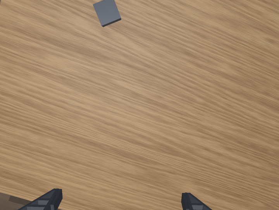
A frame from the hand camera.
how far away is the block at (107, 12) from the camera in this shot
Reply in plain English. Depth: 40.0 cm.
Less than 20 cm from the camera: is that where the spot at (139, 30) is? No
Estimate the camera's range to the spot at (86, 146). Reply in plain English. Roughly 50.3 cm from the viewpoint.
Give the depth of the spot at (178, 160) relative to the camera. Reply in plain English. 52.8 cm or so.
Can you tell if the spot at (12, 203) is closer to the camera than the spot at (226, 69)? No
